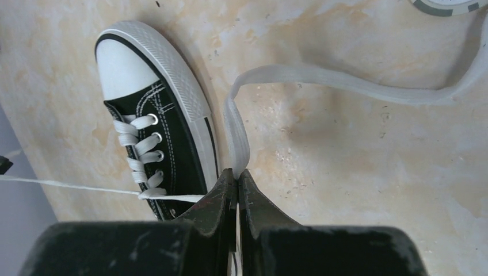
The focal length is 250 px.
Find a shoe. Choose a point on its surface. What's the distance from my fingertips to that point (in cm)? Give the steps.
Where the fingertips would meet: pixel (237, 174), depth ≈ 14.9 cm
Shoe: pixel (156, 104), depth ≈ 18.3 cm
Ahead = object depth − fingertip depth = 18.3 − 14.9 = 3.4 cm
Right of the fingertips ≈ -6.0 cm
Down from the fingertips ≈ -4.6 cm
Total distance = √(ahead² + right² + down²) = √(3.4² + (-6.0)² + (-4.6)²) = 8.3 cm
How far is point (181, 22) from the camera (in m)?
0.189
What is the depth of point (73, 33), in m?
0.273
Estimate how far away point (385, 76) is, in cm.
12.9
